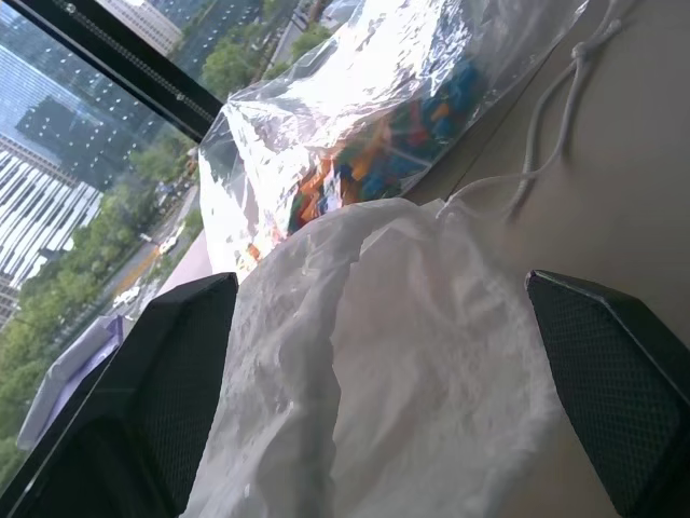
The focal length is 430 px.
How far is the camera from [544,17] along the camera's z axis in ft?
0.774

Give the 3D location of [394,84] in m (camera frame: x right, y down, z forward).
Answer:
(0.033, -0.118, 0.283)

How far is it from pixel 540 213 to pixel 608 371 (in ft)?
0.421

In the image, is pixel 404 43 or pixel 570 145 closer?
pixel 570 145

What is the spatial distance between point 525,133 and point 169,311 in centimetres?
20.9

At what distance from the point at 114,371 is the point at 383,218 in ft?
0.284

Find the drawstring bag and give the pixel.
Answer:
(399, 357)

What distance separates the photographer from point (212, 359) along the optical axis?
0.083m

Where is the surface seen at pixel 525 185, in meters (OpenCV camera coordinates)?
(0.086, -0.036, 0.202)

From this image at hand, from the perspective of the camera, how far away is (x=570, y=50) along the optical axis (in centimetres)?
22.2

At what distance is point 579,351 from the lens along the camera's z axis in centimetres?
7.9

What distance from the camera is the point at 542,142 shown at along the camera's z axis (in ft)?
0.685

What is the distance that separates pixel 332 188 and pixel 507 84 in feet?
0.389

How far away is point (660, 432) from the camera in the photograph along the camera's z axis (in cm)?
6.0

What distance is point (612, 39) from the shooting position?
21.0 centimetres

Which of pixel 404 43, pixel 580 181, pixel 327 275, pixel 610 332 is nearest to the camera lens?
pixel 610 332

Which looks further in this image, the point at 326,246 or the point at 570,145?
the point at 570,145

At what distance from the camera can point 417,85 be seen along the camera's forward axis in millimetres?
259
